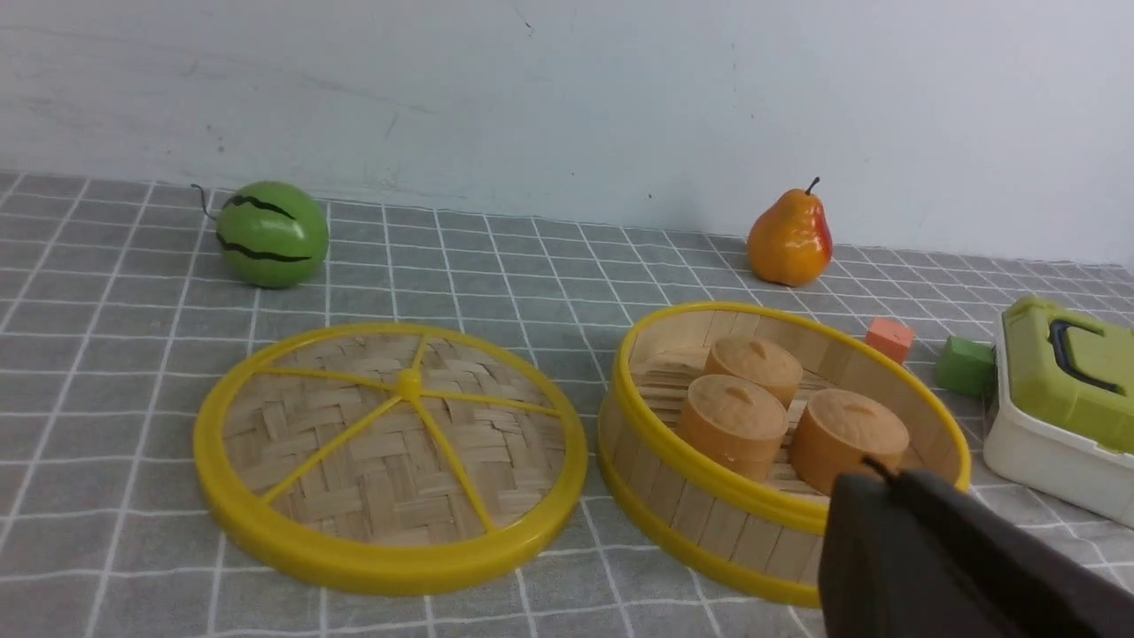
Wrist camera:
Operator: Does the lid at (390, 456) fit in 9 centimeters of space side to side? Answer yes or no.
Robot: No.
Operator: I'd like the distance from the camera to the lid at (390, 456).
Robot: 424 millimeters.
